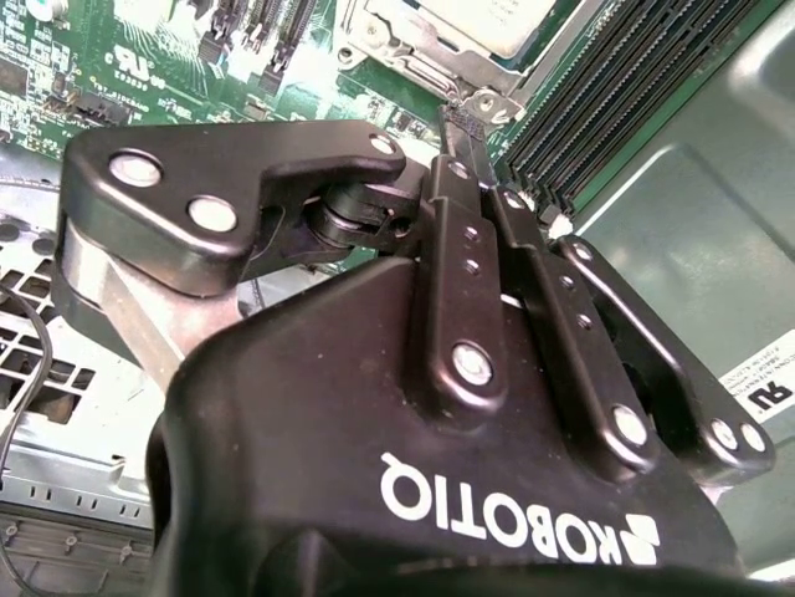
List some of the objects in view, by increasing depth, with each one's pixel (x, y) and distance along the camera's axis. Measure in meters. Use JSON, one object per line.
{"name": "black memory slot", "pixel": [651, 26], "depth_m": 0.165}
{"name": "black memory slot", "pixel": [719, 29], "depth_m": 0.166}
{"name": "black memory slot", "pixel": [611, 31], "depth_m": 0.166}
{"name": "black memory slot", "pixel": [668, 42], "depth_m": 0.168}
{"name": "green circuit board", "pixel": [139, 59], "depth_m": 0.172}

